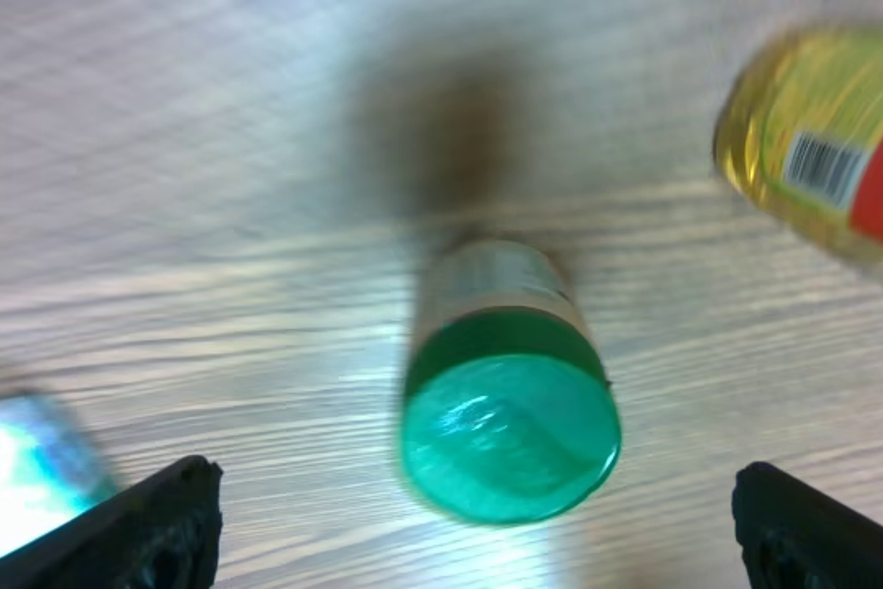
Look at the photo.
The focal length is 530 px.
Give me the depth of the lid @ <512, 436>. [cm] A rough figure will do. I'd estimate 15 cm.
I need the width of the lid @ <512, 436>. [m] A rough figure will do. Looks like 0.06 m.
